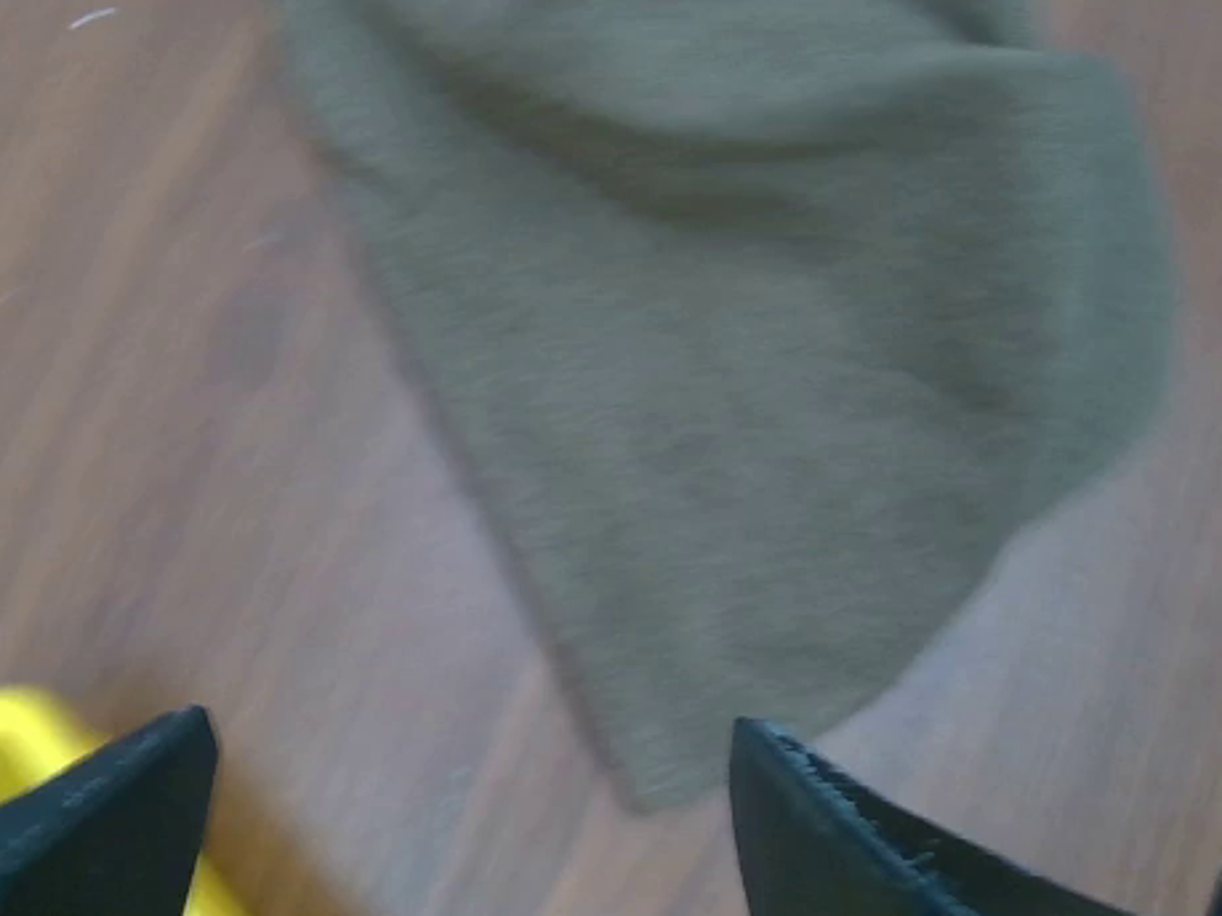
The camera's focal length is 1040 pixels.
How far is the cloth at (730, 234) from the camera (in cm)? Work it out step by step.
Real size ≈ 26.1 cm
Opposite edges: (428, 383), (1087, 59)
Size in the image = √((1087 - 428)² + (383 - 59)²) = 734 px
Distance from the camera = focal length · real size / size in the image = 1040 · 26.1 / 734 = 37.0 cm
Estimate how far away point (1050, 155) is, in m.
0.361
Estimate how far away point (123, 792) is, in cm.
11.4
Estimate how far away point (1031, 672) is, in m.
0.340
